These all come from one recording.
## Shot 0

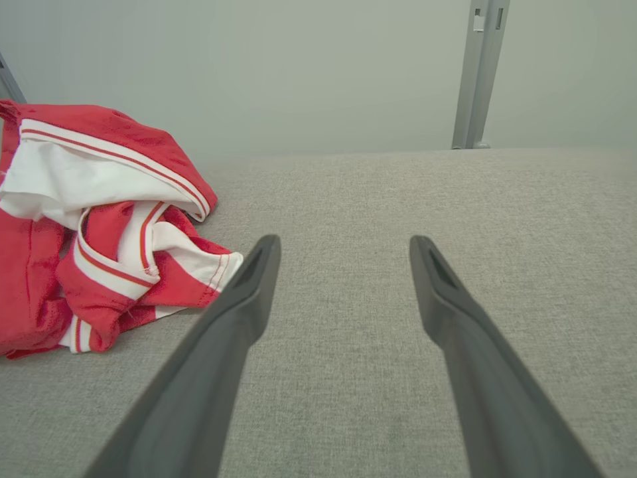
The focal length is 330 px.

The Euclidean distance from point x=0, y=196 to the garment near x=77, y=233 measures 0.046m.
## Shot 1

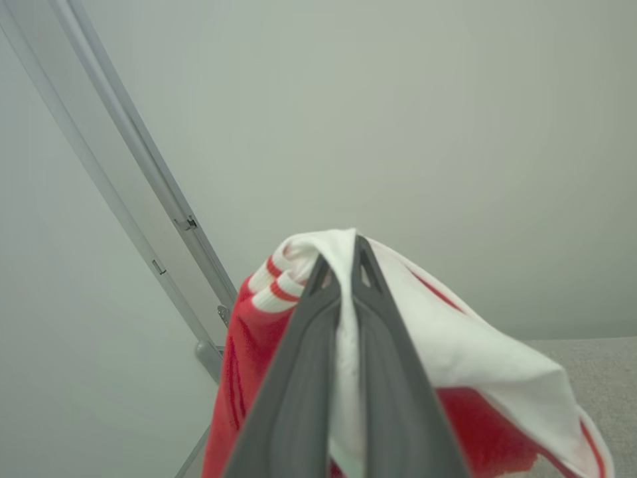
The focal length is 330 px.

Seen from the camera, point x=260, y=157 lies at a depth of 0.489m.
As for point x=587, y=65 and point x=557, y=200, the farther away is point x=557, y=200.
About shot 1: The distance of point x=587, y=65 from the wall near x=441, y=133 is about 0.176m.
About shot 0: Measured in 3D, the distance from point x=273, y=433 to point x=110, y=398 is 0.100m.
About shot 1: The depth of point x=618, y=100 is 0.351m.
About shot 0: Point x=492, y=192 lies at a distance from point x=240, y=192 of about 0.249m.
